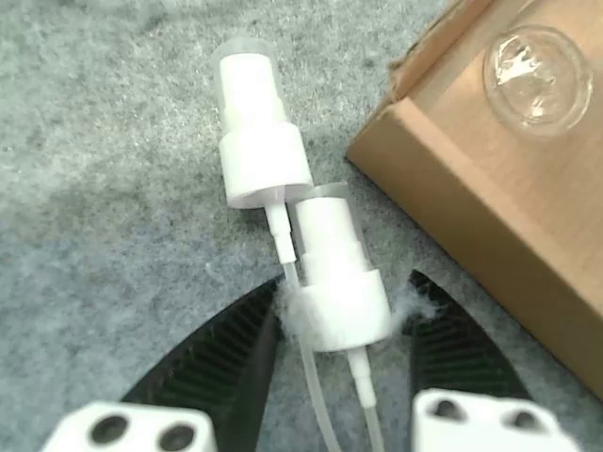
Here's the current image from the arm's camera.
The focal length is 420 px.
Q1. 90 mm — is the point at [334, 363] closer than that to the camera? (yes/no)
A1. no

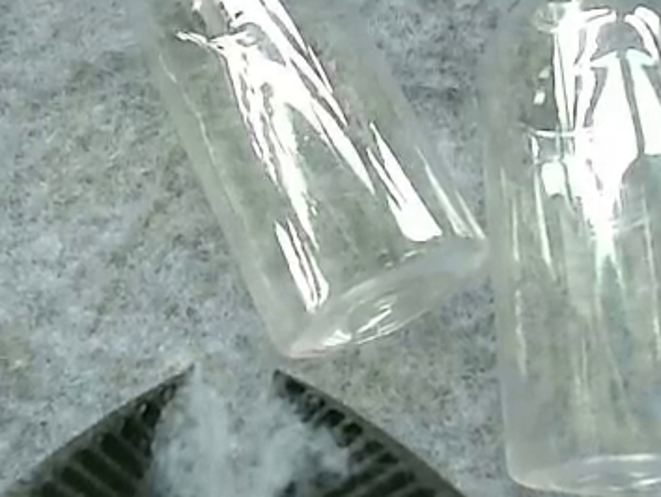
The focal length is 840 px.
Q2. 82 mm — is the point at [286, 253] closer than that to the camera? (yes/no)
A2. no

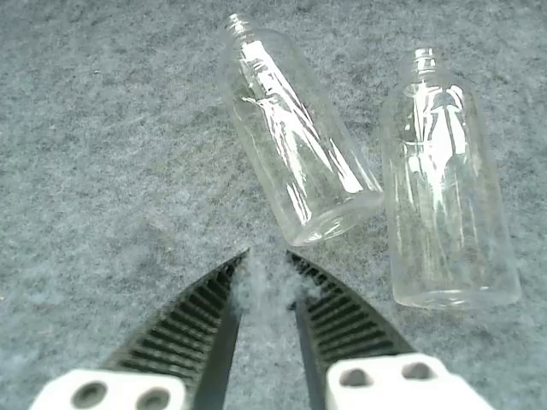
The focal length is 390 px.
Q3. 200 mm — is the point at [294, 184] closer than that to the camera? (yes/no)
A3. yes

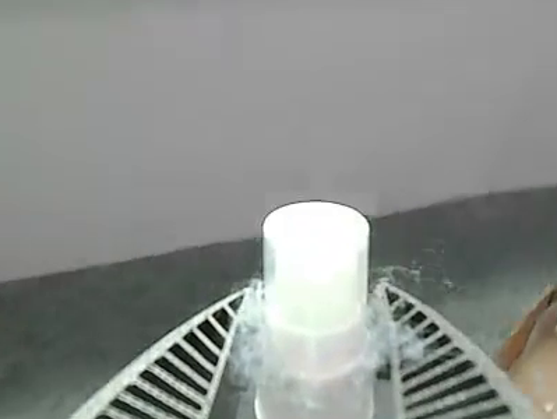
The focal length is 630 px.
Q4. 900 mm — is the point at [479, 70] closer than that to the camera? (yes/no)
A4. yes

